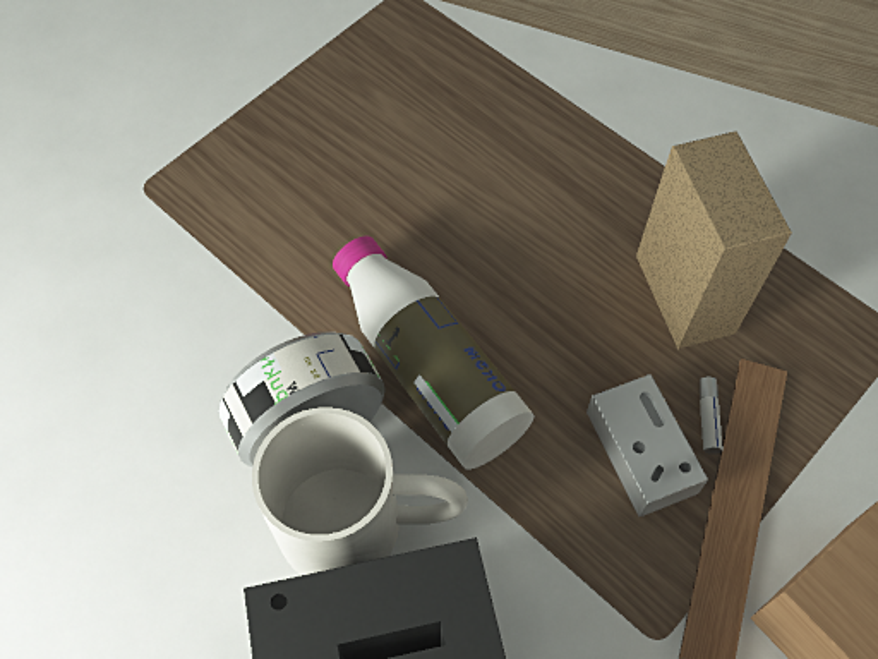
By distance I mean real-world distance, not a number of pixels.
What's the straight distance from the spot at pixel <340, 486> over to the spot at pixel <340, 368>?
84 millimeters.
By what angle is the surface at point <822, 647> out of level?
89°.
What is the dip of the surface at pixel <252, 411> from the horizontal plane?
39°.
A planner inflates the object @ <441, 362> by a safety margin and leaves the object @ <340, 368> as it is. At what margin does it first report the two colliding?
13 millimeters.
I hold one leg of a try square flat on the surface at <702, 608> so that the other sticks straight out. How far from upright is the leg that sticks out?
0°.
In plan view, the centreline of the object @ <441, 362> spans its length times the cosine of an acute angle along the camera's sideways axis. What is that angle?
55°.
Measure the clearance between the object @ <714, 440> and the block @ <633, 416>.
13 millimeters.
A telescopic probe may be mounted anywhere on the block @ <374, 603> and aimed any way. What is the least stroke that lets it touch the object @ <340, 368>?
72 millimeters.
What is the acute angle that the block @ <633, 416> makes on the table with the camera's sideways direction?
69°.
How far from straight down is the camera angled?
28°.
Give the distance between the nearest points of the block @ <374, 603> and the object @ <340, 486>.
9 millimeters.
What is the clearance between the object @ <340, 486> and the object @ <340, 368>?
5 millimeters.
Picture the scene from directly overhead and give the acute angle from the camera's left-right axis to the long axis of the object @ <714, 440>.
87°.
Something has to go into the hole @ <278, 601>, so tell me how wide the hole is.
8 millimeters.
